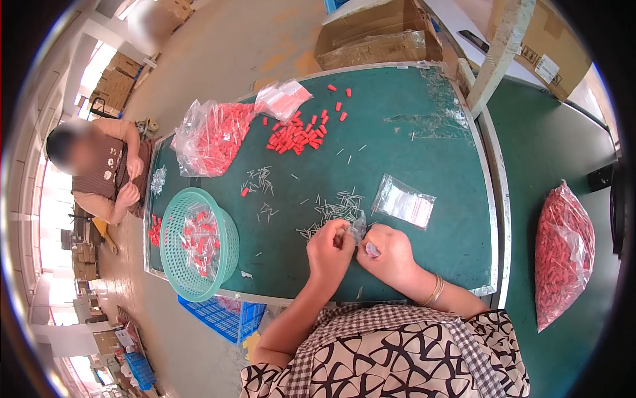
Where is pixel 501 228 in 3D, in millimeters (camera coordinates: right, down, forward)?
(391, 44, 299)

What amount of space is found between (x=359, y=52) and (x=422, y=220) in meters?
0.857

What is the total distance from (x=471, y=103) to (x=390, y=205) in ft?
1.095

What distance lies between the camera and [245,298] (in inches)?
17.65

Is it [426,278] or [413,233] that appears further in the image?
[413,233]

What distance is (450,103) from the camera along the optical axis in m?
0.365

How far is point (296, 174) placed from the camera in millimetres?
447

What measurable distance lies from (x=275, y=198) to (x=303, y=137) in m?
0.155

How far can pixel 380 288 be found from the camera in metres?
0.367

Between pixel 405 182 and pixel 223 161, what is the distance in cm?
45.1

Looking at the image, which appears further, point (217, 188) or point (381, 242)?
point (217, 188)

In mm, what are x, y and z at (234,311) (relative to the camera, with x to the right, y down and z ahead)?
(-605, 753, 1264)

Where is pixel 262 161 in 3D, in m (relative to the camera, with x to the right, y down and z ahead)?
(-0.133, -0.113, 0.479)

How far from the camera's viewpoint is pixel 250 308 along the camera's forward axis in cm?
101.0

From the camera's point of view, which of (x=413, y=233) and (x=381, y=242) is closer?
(x=381, y=242)

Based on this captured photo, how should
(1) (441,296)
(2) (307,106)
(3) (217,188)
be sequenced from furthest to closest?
(3) (217,188) → (2) (307,106) → (1) (441,296)

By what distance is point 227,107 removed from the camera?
50.5 cm

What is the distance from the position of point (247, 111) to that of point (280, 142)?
0.168 metres

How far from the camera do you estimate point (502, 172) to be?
0.302 metres

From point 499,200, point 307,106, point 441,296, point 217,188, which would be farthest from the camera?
point 217,188

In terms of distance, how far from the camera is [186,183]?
1.870ft

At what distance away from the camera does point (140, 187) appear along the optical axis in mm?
687

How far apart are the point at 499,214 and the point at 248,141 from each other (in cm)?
63.8
